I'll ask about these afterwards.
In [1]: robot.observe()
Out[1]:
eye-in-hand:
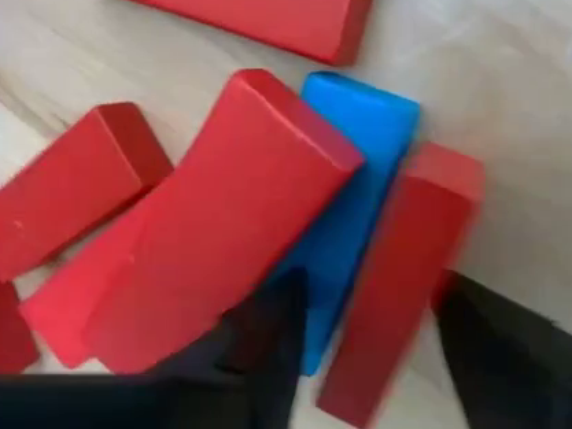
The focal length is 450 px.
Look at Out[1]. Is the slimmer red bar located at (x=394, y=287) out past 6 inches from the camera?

no

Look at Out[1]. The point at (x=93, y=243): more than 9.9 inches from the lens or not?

no

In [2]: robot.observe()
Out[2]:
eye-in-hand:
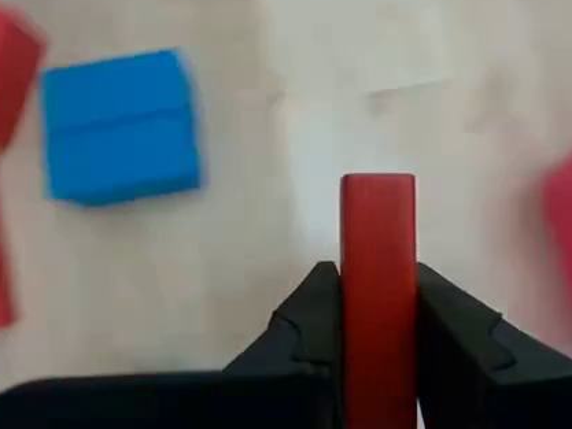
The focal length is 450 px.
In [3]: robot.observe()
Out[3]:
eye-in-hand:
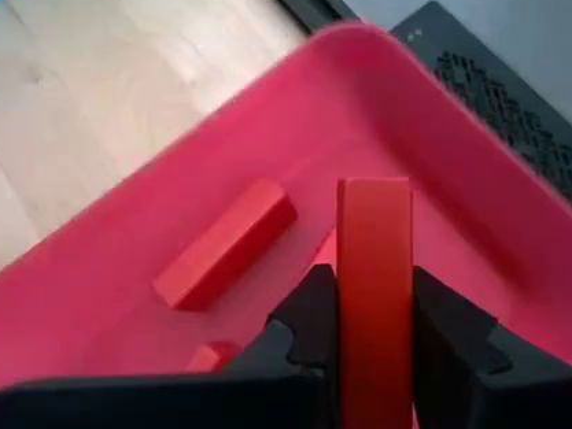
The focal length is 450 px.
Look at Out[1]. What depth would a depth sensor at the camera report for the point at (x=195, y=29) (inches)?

4.4 inches

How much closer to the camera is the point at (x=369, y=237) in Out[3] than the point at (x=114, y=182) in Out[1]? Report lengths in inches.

1.4 inches

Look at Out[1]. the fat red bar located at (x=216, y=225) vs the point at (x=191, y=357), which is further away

the fat red bar located at (x=216, y=225)

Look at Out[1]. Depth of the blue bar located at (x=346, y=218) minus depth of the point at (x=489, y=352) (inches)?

0.9 inches

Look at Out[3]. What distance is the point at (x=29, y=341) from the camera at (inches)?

6.7 inches

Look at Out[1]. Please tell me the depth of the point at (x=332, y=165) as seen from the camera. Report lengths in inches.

3.3 inches

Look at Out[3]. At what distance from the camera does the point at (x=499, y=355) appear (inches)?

2.4 inches

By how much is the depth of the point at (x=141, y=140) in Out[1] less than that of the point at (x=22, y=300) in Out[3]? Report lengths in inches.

1.2 inches

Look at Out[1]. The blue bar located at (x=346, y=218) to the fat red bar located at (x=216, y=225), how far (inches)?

1.1 inches

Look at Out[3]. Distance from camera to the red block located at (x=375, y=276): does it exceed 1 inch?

yes

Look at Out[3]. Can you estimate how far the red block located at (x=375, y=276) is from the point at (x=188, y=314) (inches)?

5.0 inches

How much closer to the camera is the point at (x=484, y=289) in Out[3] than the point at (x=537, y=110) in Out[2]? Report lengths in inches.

1.7 inches

